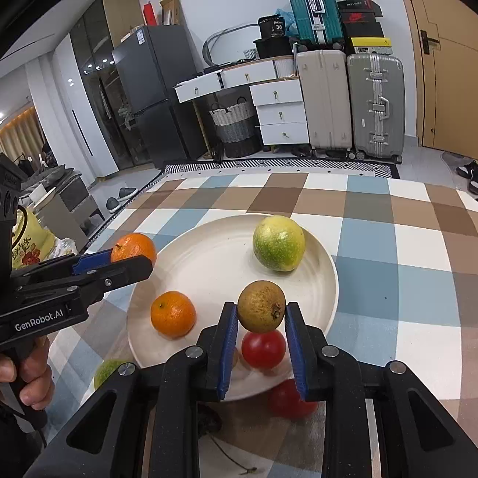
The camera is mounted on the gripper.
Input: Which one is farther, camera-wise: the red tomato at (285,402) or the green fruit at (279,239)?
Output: I think the green fruit.
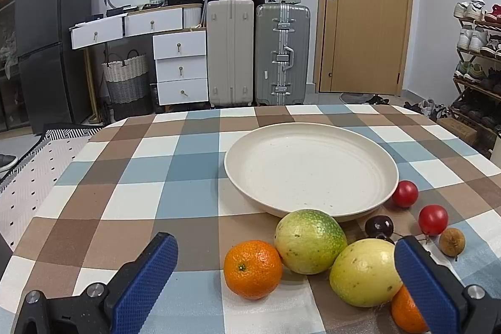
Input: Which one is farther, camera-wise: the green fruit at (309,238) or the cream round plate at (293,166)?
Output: I think the cream round plate.
